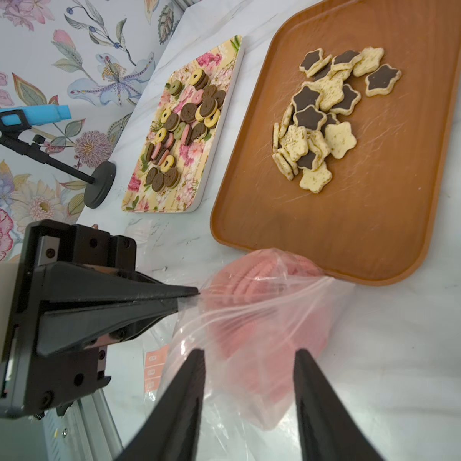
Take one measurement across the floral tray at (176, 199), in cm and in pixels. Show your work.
True size: about 29.9 cm
Edge pixels: (157, 212), (218, 46)
Size in pixels = sqrt((218 - 157)^2 + (212 - 46)^2) = 177 px
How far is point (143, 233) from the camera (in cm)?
42.7
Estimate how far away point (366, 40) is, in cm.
27.5
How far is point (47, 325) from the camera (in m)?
0.133
